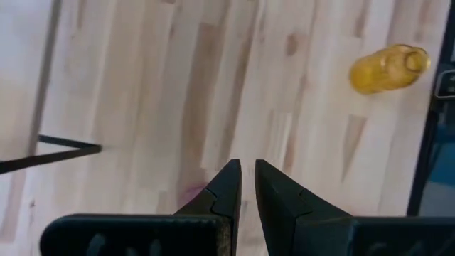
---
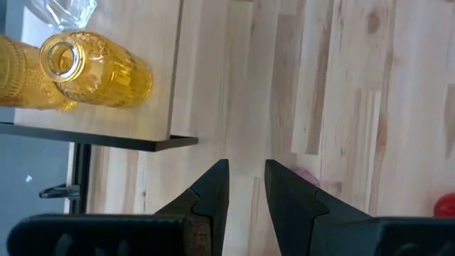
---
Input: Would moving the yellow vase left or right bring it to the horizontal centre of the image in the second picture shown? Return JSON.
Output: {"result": "right"}
